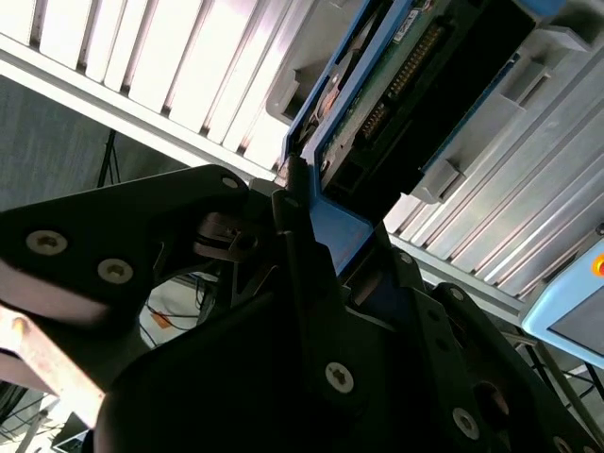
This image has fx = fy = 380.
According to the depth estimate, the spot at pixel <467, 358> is 10.7 centimetres from the camera.
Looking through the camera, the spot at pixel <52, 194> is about 133.7 centimetres away.
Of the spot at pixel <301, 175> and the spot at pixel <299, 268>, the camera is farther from the spot at pixel <301, 175>.
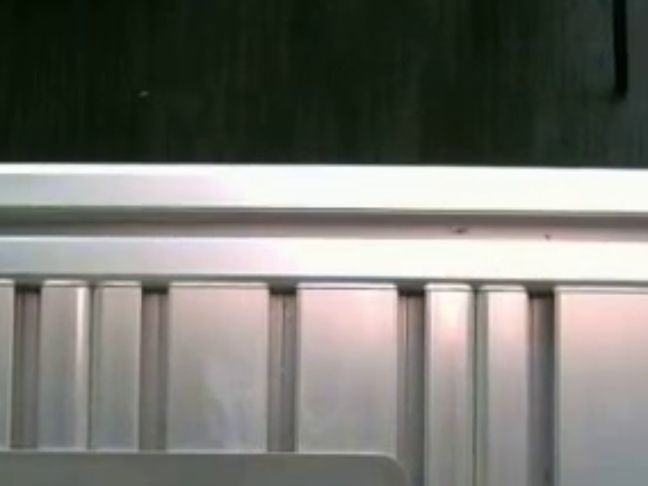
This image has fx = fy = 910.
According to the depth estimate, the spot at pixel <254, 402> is 27.3 centimetres from the camera.
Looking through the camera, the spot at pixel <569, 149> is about 113.2 centimetres away.
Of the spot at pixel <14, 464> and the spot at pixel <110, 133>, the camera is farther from the spot at pixel <110, 133>.
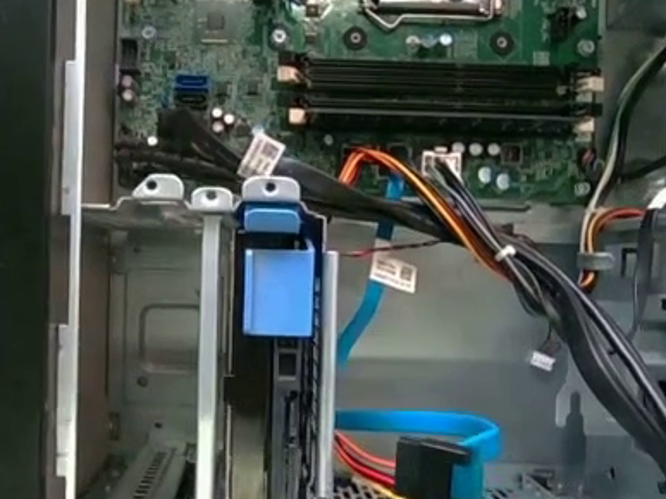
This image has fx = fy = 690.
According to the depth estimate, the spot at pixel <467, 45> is 36.0 centimetres from the camera.
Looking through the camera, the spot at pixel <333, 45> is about 35.2 centimetres away.
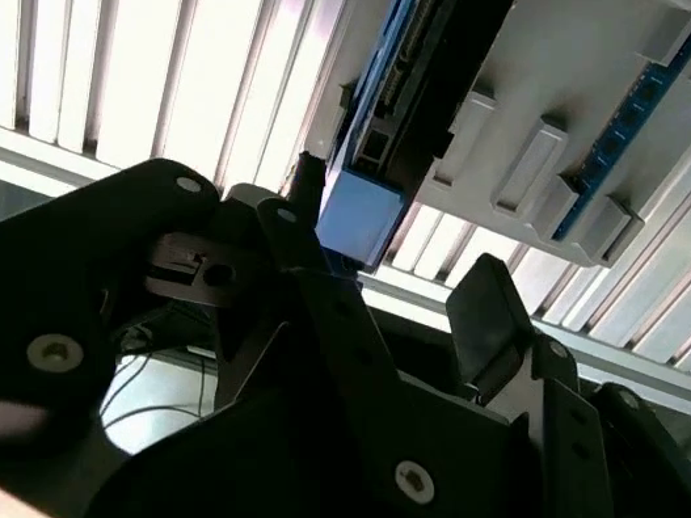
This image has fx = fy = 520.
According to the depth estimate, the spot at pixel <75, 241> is 8.2 centimetres from the camera.
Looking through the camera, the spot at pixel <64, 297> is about 7.3 centimetres away.
